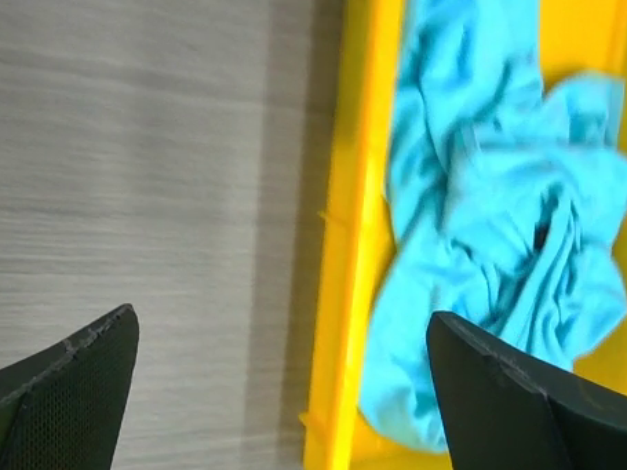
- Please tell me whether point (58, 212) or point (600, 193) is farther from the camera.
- point (600, 193)
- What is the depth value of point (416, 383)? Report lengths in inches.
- about 13.9 inches
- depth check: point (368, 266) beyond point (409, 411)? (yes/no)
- no
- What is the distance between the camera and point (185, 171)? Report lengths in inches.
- about 11.0 inches
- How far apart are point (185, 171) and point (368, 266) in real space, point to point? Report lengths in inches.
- about 4.2 inches
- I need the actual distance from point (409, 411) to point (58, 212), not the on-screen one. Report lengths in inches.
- about 9.5 inches
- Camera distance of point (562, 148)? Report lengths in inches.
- about 13.3 inches
